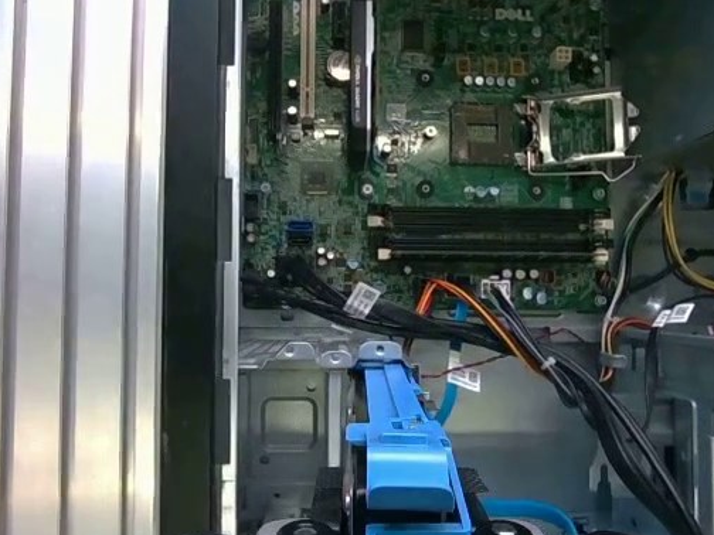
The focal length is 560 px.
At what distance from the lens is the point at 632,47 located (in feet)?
1.195

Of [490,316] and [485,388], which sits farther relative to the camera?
[485,388]

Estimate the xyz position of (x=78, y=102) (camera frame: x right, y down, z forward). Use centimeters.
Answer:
(-19.0, -11.3, 38.4)

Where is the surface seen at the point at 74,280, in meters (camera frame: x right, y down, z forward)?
(-0.189, 0.009, 0.375)

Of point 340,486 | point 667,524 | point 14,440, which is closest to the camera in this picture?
point 340,486

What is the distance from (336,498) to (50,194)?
0.335 m

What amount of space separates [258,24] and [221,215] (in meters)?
0.214

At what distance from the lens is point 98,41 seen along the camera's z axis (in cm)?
38.7

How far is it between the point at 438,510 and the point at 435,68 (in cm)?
32.3

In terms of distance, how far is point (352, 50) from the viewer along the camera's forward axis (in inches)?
12.11

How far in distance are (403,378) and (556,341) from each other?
0.698 feet

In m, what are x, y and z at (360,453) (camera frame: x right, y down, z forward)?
(0.001, 0.046, 0.136)

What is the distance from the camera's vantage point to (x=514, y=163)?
0.376 m

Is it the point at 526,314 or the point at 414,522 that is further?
the point at 526,314

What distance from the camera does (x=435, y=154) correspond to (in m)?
0.375

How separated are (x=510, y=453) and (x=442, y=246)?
0.501 ft

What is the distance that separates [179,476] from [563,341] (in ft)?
0.886

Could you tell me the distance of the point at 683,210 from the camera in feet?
1.284

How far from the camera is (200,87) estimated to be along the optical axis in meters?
0.211

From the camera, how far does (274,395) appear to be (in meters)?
0.373

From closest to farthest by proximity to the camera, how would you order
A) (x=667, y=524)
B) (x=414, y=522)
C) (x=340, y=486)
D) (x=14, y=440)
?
(x=414, y=522) < (x=340, y=486) < (x=667, y=524) < (x=14, y=440)

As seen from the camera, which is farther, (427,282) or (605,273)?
(605,273)

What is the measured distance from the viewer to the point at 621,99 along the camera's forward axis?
35.7 centimetres
